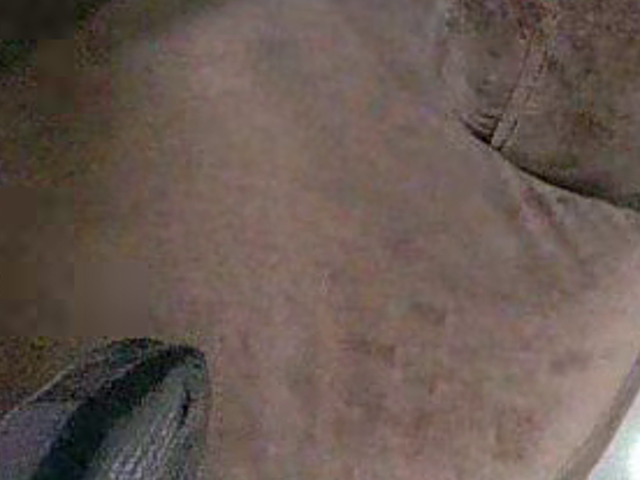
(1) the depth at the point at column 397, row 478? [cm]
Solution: around 37.5 cm
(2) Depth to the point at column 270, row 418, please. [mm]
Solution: around 380 mm
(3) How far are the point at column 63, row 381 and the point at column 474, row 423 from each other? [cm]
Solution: around 31.8 cm
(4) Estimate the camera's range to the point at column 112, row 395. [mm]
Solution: around 84 mm
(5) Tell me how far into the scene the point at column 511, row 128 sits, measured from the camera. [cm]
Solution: around 42.7 cm
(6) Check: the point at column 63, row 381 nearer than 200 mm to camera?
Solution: yes
